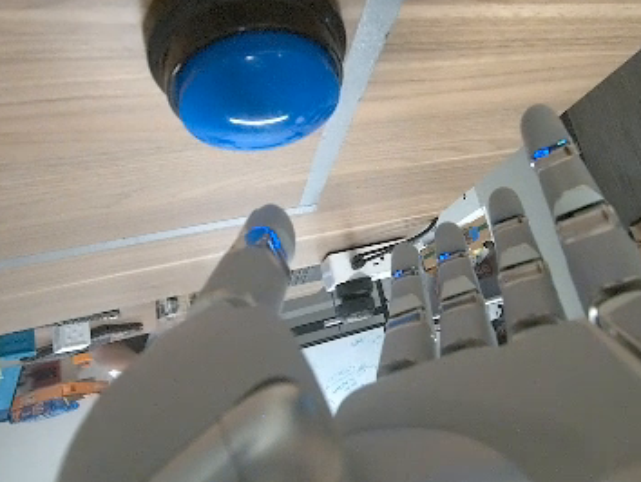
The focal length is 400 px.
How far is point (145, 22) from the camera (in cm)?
16.2
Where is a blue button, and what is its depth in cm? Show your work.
Pixel: (258, 84)
Opposite edges: (178, 108), (336, 73)
Size in pixels = √((336 - 178)² + (108 - 73)²) = 162 px
Real size ≈ 6.6 cm
Depth = focal length × real size / size in pixels = 400 × 6.6 / 162 = 16.3 cm
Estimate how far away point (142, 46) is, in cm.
17.3
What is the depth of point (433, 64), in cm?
24.2
